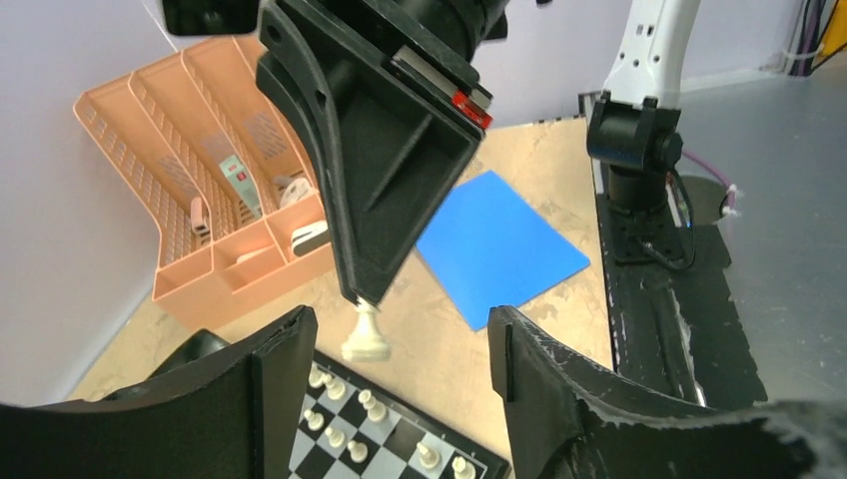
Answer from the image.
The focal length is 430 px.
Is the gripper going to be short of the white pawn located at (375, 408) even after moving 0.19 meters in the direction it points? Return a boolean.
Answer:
false
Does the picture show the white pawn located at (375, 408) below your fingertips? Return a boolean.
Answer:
true
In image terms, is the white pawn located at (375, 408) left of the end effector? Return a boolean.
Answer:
true
